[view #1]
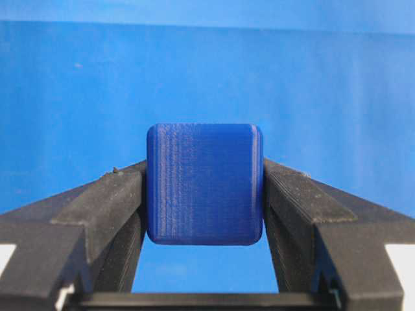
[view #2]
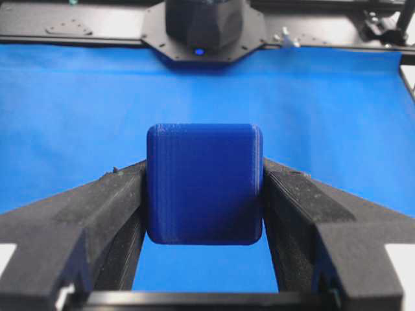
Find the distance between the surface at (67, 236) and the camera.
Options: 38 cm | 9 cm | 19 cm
9 cm
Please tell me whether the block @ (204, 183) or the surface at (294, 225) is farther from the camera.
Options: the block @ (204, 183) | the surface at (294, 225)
the block @ (204, 183)
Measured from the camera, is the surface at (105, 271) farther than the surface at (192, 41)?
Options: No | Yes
No
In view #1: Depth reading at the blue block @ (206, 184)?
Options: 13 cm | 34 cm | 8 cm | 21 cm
13 cm
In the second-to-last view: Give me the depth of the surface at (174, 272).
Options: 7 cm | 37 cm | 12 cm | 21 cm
37 cm
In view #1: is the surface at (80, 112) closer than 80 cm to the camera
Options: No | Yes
Yes
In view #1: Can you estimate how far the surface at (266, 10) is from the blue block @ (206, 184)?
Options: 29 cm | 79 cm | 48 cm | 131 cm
29 cm
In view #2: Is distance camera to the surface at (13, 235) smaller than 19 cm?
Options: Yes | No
Yes
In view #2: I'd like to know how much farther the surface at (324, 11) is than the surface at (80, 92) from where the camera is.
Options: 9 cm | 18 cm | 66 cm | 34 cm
18 cm
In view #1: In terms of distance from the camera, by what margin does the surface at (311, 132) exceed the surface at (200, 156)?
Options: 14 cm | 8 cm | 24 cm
24 cm
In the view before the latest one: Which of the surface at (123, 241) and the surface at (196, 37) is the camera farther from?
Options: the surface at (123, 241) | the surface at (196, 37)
the surface at (196, 37)
